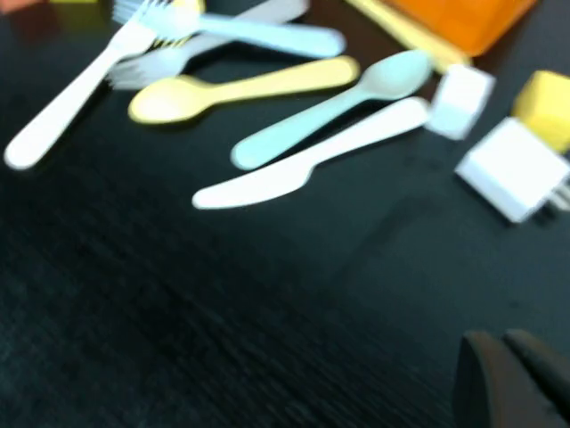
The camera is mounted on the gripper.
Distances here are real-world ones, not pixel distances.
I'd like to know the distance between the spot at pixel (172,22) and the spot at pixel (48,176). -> 146 mm.
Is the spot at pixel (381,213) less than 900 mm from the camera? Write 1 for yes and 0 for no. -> 1
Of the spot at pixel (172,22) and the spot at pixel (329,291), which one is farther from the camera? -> The spot at pixel (172,22).
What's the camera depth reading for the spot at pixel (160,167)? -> 352 mm.
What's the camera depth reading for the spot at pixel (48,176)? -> 343 mm.
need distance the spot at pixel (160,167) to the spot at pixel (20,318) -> 123 mm.
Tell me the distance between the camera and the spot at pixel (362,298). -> 335 mm.
